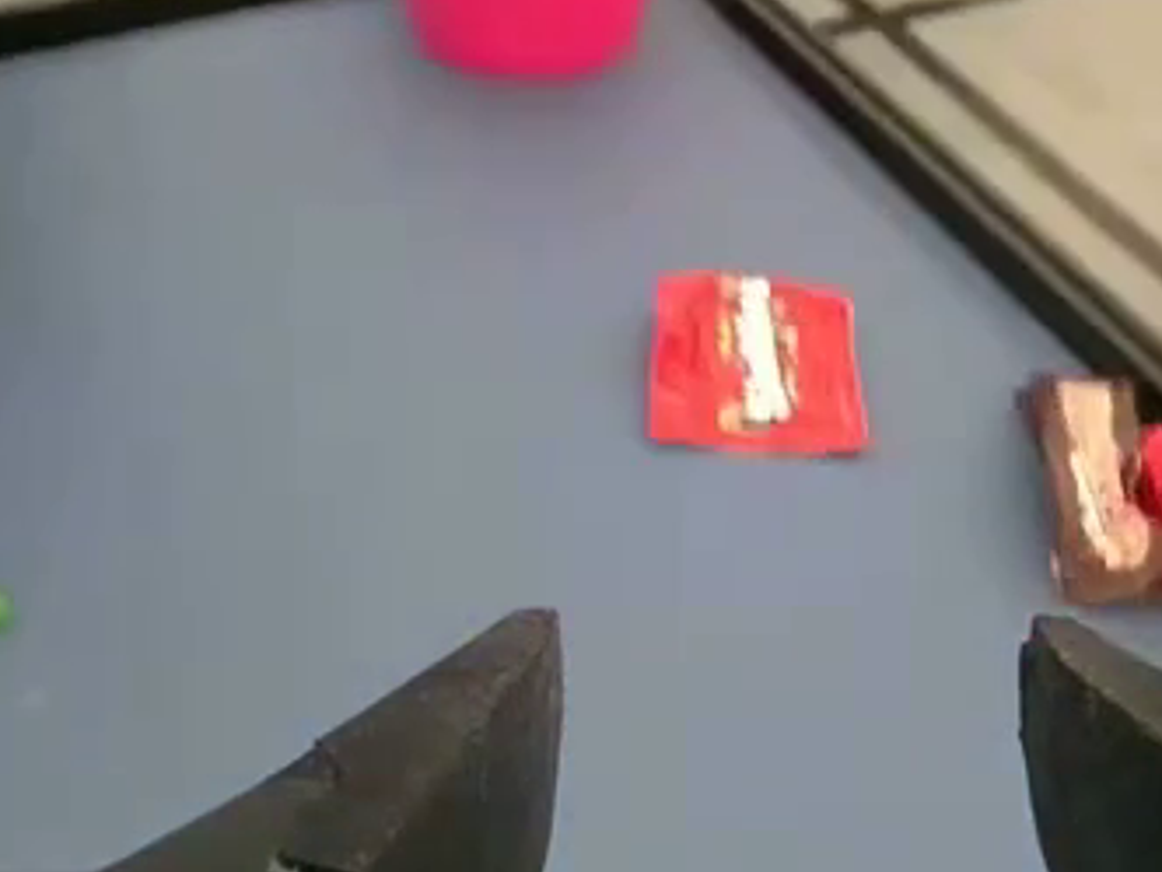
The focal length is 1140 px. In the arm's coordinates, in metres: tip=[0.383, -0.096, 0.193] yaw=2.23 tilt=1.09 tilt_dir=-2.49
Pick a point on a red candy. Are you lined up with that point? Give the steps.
Red candy: pixel (757, 365)
Where the gripper would land if lowered vertically: below the image
Offset right in the image ≈ 0.016 m
Offset up in the image ≈ 0.232 m
Image right, in the arm's axes = (cos(yaw), sin(yaw)) = (cos(2.23), sin(2.23)) = (-0.612, 0.790)
Image up, in the arm's axes = (-sin(yaw), cos(yaw)) = (-0.790, -0.612)
Move = offset right · image right + offset up · image up = 0.016 · (-0.612, 0.790) + 0.232 · (-0.790, -0.612) = (-0.193, -0.129) m
Goal = tip + move = (0.383, -0.096) + (-0.193, -0.129) = (0.190, -0.225) m
Distance to move = √((-0.193)² + (-0.129)²) = 0.232 m
Lined up (within 0.02 m)? 0.232 ≥ 0.02, so no
